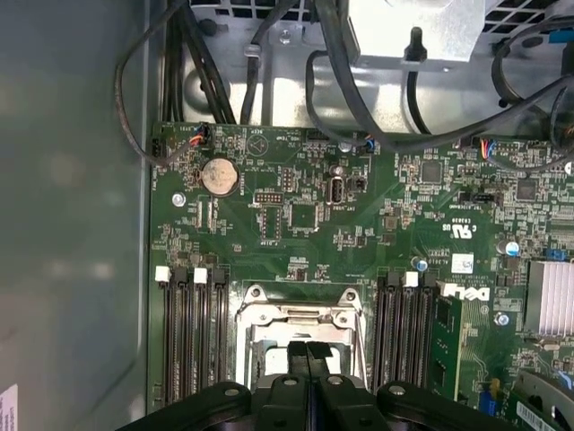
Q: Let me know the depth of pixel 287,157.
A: around 20.8cm
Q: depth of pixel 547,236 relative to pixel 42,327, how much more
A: around 9.6cm
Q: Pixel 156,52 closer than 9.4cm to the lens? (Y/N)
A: N
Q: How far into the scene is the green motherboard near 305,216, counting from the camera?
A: around 21.0cm
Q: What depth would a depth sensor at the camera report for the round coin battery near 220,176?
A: around 20.1cm
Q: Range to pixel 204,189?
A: around 20.2cm
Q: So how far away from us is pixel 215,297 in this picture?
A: around 20.8cm
